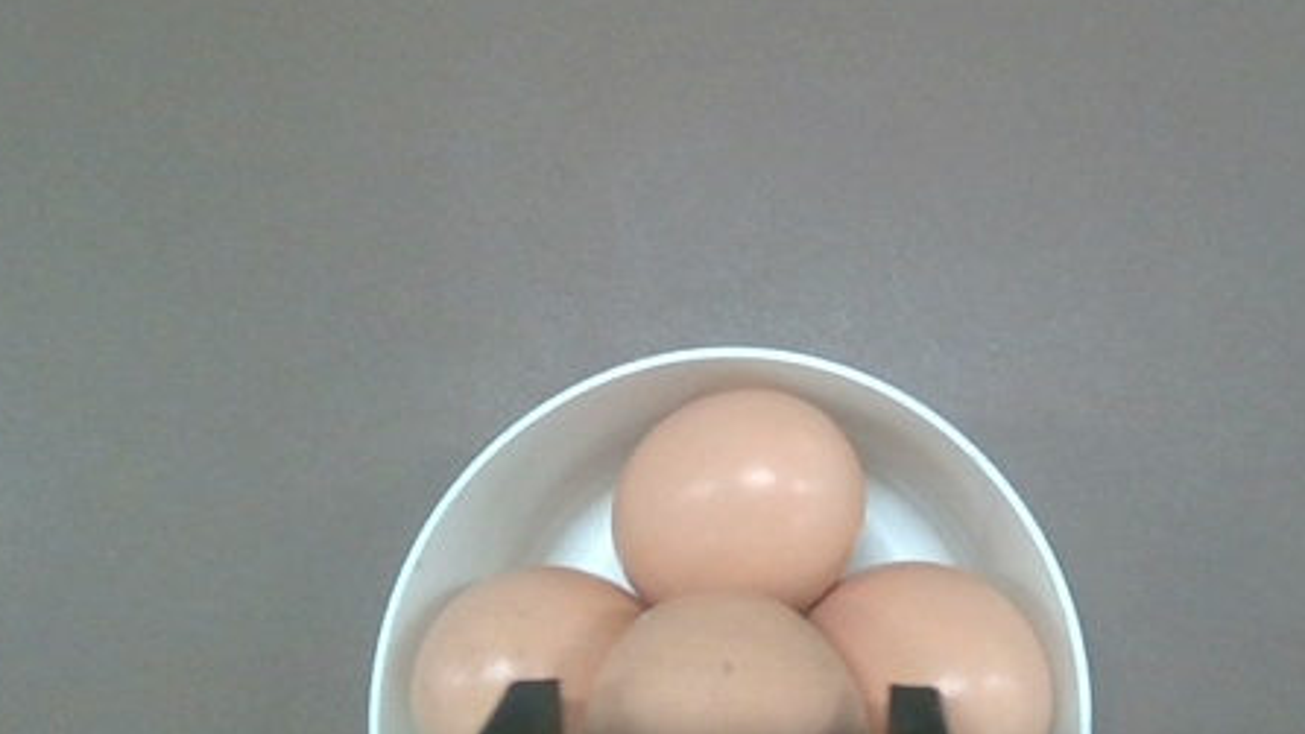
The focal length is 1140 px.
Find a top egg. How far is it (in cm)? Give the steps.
Position in the image: (744, 486)
Edges: (620, 490), (865, 504)
Span in pixels = sqrt((865 - 620)**2 + (504 - 490)**2) = 245 px
True span ~ 4.4 cm
Distance = focal length * true span / span in pixels = 1140 * 4.4 / 245 = 20.5 cm
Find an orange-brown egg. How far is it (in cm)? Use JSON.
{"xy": [528, 624], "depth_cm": 18.6}
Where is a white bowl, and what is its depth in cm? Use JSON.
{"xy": [528, 501], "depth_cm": 21.6}
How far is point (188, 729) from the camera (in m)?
0.231
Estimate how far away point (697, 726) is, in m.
0.146
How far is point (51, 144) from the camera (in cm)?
26.4
